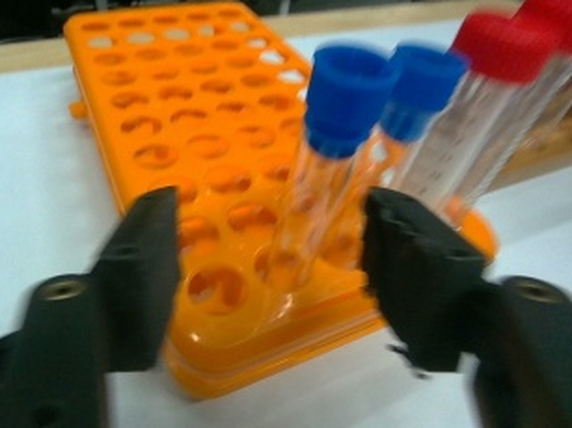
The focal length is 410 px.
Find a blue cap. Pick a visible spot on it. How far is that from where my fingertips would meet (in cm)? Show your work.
Where the fingertips would meet: at (269, 232), depth ~ 11.4 cm
Blue cap: at (354, 73), depth ~ 7.9 cm
Forward = object depth - fingertip depth = 7.9 - 11.4 = -3.5 cm
Right of the fingertips ~ 1.4 cm
Down from the fingertips ~ -3.3 cm
Distance = sqrt(forward**2 + right**2 + down**2) = sqrt((-3.5)**2 + 1.4**2 + (-3.3)**2) = 5.0 cm
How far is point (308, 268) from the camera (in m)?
0.123
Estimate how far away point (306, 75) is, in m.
0.224
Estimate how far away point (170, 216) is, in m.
0.094
